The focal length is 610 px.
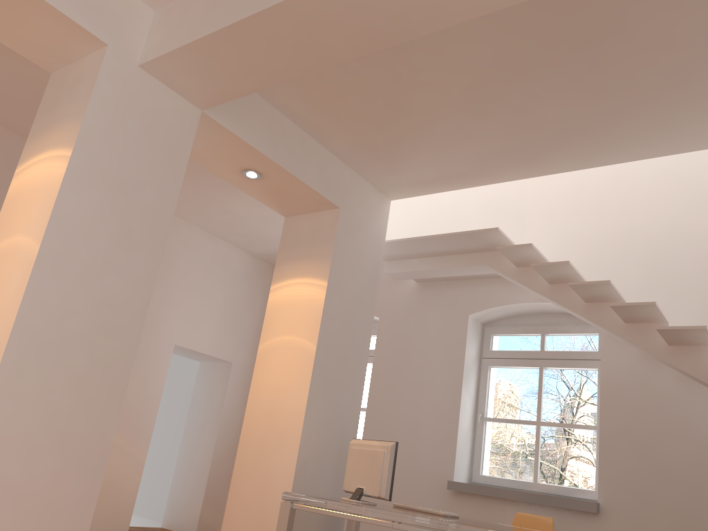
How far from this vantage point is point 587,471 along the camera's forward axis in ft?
23.1

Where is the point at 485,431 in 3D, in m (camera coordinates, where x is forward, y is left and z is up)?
(6.12, -1.32, -1.65)

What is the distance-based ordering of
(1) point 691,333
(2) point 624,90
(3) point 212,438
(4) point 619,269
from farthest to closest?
(3) point 212,438 > (4) point 619,269 > (1) point 691,333 > (2) point 624,90

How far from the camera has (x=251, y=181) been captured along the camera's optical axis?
16.1 feet

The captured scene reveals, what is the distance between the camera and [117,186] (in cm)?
347

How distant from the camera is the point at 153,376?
21.7ft

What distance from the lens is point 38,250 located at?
3.08m

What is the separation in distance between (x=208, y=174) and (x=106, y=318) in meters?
2.75

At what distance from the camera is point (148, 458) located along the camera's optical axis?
836cm

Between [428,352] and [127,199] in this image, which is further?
[428,352]

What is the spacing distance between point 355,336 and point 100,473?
94.3 inches

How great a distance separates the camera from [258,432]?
4790mm

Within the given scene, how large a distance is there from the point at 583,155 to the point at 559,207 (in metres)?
1.59

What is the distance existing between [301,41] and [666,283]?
3838 millimetres

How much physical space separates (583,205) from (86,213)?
4.54 meters

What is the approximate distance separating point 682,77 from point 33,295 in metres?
3.78

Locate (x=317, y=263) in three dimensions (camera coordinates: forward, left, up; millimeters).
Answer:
(5065, 300, 20)

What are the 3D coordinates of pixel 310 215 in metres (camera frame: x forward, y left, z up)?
(5.32, 0.37, 0.43)

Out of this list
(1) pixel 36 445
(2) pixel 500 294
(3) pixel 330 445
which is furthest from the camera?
(2) pixel 500 294

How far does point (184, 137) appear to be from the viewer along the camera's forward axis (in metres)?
3.87

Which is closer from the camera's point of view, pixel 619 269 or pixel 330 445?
pixel 330 445

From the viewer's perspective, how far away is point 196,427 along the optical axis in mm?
7512

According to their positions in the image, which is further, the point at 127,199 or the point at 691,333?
the point at 691,333
